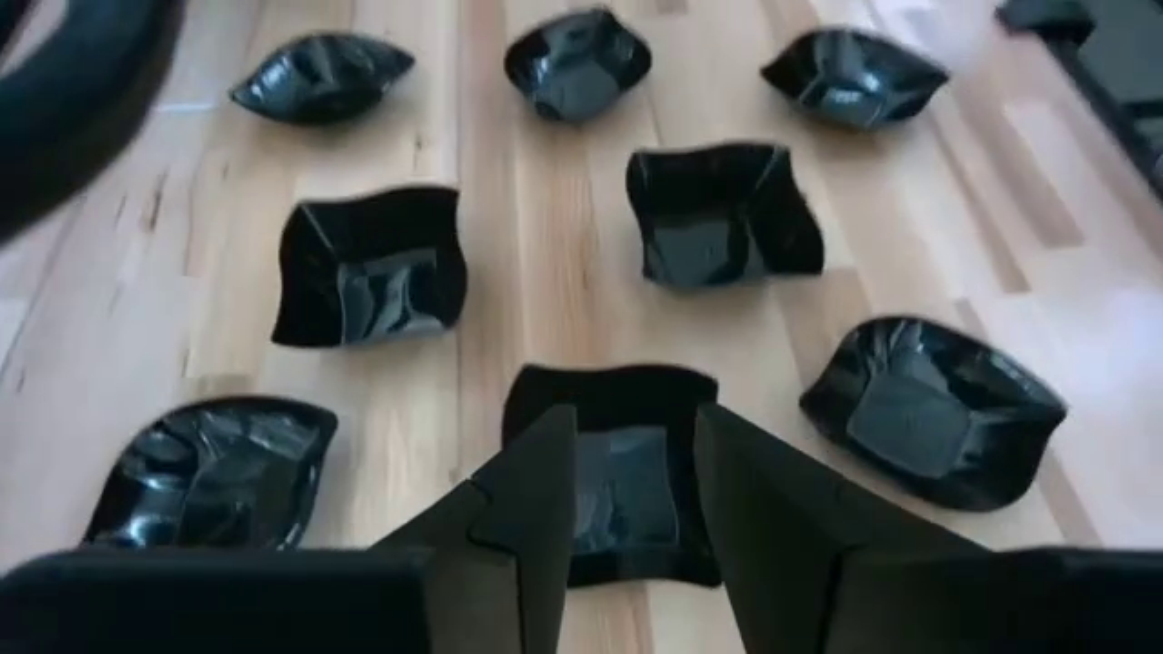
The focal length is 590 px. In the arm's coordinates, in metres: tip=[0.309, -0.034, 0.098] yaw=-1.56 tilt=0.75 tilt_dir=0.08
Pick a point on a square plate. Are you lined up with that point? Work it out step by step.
Square plate: pixel (618, 476)
Going straight down, the gripper lands at: (634, 518)
Offset right in the picture ≈ -0.007 m
Offset up in the picture ≈ 0.018 m
Picture right, in the arm's axes = (cos(yaw), sin(yaw)) = (cos(-1.56), sin(-1.56)) = (0.011, -1.000)
Picture up, in the arm's axes = (-sin(yaw), cos(yaw)) = (1.000, 0.011)
Move = offset right × picture right + offset up × picture up = -0.007 × (0.011, -1.000) + 0.018 × (1.000, 0.011) = (0.018, 0.007) m
Target = tip + move = (0.309, -0.034) + (0.018, 0.007) = (0.327, -0.027) m
Distance to move = √(0.018² + 0.007²) = 0.019 m
Lined up (within 0.02 m)? 0.019 < 0.02, so yes
